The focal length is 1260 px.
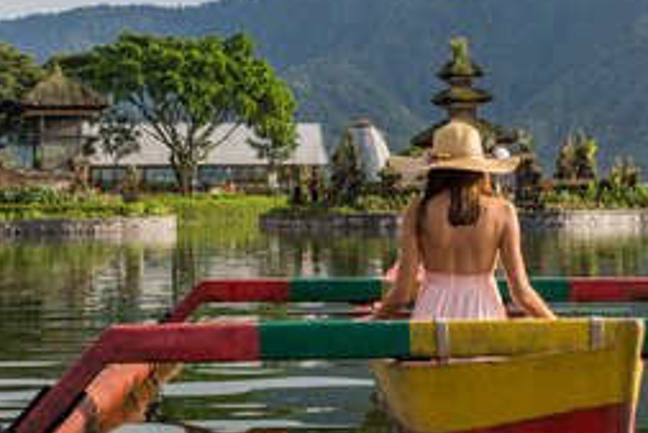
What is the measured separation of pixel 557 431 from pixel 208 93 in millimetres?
69095

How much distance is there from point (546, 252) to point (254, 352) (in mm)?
30105

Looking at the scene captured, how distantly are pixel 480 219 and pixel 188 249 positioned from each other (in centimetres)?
2925

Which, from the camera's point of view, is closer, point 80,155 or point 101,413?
point 101,413

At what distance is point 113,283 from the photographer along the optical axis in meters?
23.0

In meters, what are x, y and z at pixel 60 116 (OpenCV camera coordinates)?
(-14.23, -5.38, 67.14)

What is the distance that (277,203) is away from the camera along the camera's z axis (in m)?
69.3

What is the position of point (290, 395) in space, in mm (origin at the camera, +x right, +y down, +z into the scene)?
(-290, 1512, 10776)

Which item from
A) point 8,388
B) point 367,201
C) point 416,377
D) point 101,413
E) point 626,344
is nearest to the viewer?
point 626,344

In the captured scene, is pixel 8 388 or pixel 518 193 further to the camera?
pixel 518 193

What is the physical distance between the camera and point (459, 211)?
6.70 meters

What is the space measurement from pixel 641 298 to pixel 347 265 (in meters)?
18.0

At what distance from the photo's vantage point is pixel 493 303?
6.80 meters

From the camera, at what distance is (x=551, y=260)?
31.3 metres

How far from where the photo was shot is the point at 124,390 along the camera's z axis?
31.3 feet

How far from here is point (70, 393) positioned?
6.16 meters

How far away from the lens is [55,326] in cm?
1556

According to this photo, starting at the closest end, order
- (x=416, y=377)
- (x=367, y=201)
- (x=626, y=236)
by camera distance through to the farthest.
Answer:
(x=416, y=377), (x=626, y=236), (x=367, y=201)

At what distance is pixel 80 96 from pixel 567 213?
91.2 feet

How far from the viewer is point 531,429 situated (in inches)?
208

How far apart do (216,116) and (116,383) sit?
7062 centimetres

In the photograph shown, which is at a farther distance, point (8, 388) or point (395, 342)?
point (8, 388)

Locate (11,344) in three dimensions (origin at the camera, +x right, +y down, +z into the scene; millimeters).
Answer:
(-3423, 1410, 13655)
